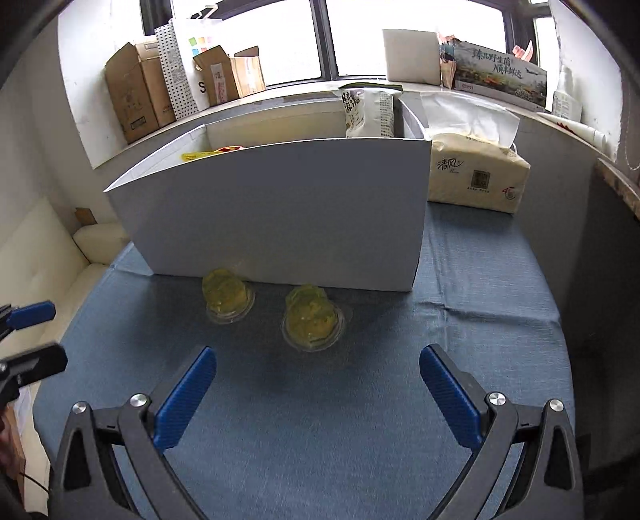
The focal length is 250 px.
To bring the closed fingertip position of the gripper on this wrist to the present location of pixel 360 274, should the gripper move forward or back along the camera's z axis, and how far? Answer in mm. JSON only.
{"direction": "forward", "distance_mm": 55}

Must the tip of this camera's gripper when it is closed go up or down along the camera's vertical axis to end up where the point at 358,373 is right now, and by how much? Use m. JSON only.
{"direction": "down", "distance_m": 0.026}

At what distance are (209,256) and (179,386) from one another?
5.87 inches

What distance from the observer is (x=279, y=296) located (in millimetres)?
204

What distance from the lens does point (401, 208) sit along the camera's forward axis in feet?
0.443

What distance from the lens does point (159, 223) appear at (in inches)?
7.29

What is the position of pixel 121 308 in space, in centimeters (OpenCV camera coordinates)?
(-22.9, 3.6, 22.2)

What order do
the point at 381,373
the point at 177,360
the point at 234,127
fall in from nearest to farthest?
1. the point at 381,373
2. the point at 177,360
3. the point at 234,127

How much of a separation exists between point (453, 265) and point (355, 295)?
9.6cm

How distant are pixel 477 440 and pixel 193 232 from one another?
22.2 cm

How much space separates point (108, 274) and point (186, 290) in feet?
0.620

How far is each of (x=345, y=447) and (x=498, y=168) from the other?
0.309m

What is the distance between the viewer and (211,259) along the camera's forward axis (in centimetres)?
20.7

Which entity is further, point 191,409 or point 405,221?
point 405,221

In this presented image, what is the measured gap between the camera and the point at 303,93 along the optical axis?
1.051 feet

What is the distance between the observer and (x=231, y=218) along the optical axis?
166 mm

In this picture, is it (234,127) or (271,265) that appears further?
(234,127)

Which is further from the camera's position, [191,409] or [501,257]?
[501,257]

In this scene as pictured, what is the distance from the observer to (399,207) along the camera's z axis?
13.5 centimetres

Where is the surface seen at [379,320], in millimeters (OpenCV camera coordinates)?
(47, 32, 175)

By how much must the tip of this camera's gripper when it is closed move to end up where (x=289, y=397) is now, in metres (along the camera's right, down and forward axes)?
(-0.018, 0.041, 0.016)

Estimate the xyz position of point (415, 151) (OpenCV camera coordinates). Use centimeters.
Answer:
(5.1, -6.5, 10.8)

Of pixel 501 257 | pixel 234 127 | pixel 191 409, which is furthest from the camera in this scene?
pixel 234 127

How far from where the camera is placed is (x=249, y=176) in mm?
138

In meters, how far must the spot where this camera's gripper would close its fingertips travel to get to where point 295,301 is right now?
0.045

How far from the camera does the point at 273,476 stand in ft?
0.358

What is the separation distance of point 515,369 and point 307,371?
0.152 metres
